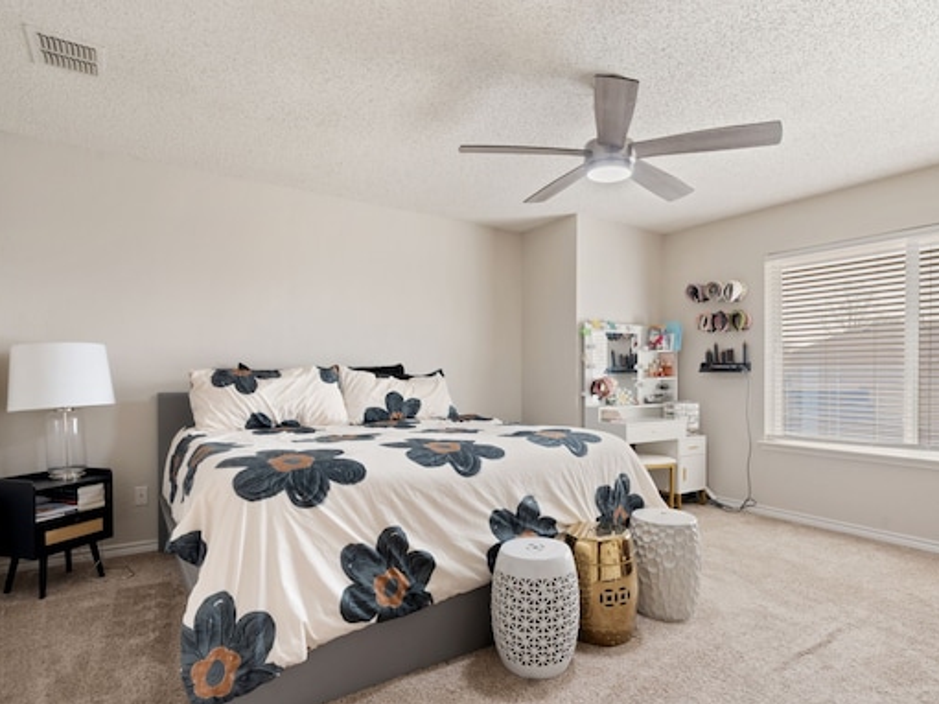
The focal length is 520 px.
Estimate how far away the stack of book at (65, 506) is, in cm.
258.1
